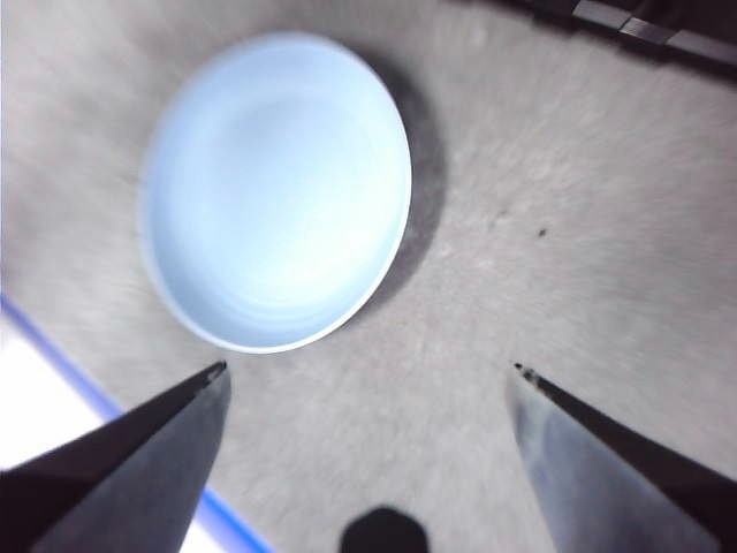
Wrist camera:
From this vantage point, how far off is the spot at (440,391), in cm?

Looks like 29.8cm.

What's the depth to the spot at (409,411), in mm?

Roughly 304mm.

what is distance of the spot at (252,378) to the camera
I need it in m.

It's about 0.348m away.

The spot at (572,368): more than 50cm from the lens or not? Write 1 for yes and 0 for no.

0

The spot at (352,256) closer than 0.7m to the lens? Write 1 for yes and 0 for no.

1

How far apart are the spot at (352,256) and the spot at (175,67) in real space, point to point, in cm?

Somewhere around 21.6cm.

